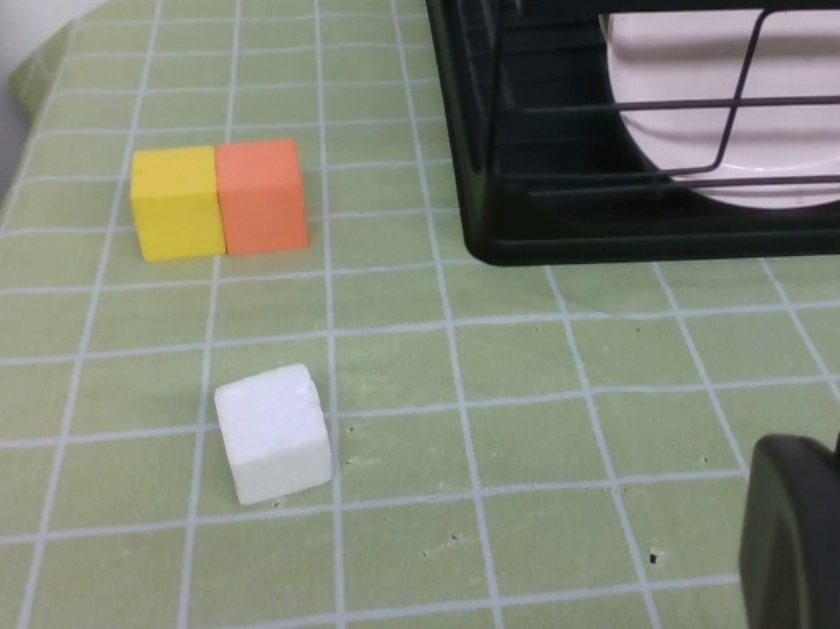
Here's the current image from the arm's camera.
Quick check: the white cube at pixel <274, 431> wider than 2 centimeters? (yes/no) yes
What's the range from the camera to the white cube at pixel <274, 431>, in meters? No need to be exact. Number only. 0.33
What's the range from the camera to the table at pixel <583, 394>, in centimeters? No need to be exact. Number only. 39
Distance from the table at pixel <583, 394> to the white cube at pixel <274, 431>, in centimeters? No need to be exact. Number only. 13
